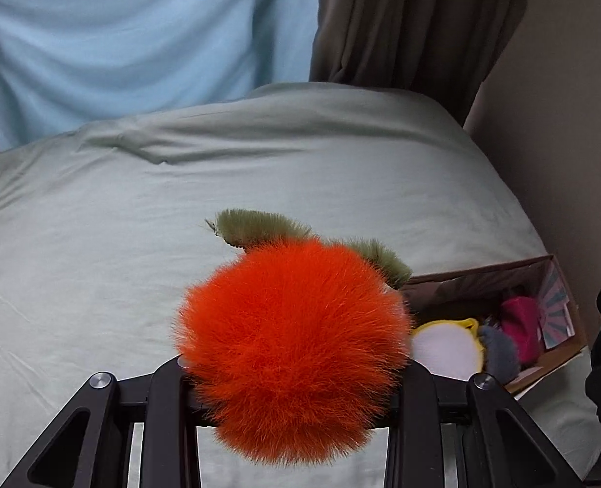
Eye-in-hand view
For this image, determine the depth of the surface at (79, 116). No need to be exact.

27 inches.

Where in the image can you see a fluffy orange plush?

(293, 349)

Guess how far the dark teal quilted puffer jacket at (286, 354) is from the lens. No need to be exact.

I can't spot any dark teal quilted puffer jacket.

How far apart are the surface at (114, 52) and the surface at (227, 141) in real space, point to point? No need to be exact.

18 inches.

Point to the pale green sheet.

(48, 272)

